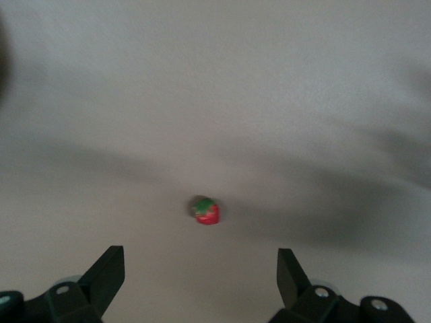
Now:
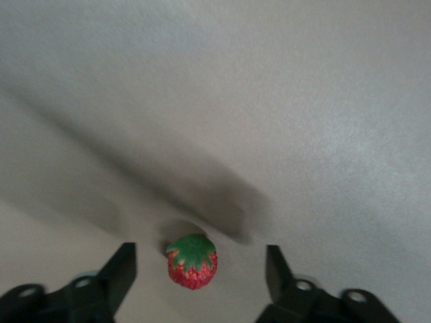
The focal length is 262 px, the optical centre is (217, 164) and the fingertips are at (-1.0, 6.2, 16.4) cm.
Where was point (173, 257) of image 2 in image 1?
[194, 211]
